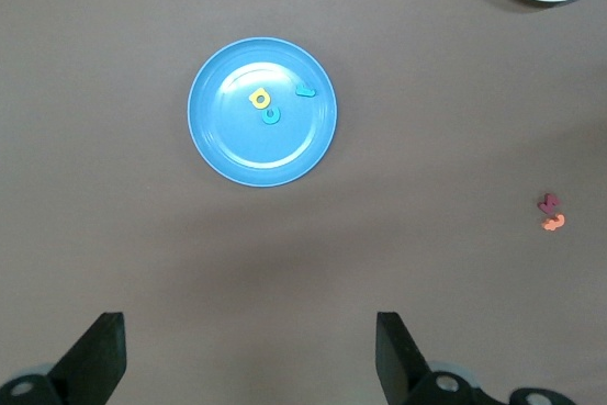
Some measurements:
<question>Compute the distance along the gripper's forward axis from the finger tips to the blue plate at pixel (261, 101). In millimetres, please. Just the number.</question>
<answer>421</answer>
